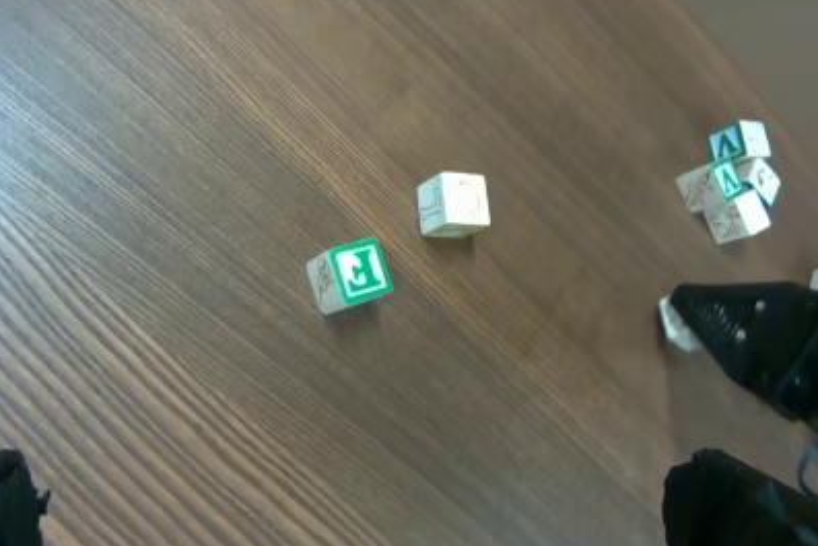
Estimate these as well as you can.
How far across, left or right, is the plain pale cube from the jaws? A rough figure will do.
Right 5 cm
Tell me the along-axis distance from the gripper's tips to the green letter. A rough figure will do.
22 cm
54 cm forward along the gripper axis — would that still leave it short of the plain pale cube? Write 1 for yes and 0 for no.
0
